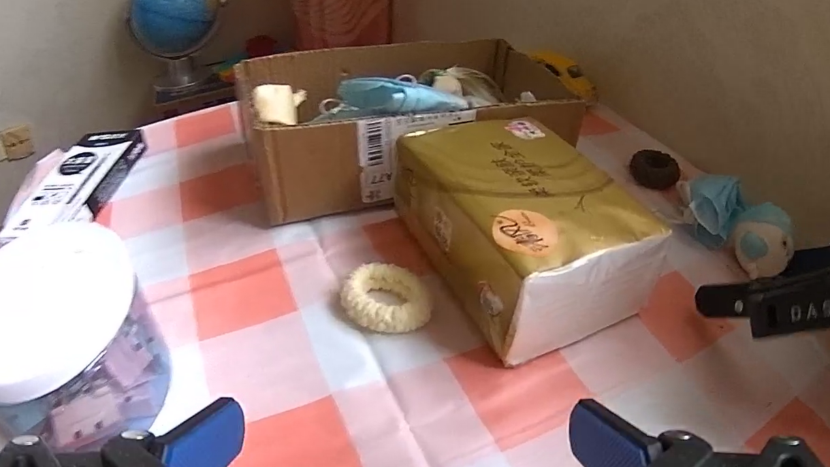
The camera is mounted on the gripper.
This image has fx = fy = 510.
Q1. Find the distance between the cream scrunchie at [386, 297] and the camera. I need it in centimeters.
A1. approximately 26.7 cm

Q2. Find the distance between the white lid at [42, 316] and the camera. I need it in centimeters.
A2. approximately 16.4 cm

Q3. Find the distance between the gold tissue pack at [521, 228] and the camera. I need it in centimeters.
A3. approximately 21.6 cm

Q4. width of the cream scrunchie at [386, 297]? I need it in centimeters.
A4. approximately 4.9 cm

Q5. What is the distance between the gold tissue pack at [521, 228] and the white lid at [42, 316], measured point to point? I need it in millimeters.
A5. approximately 205 mm

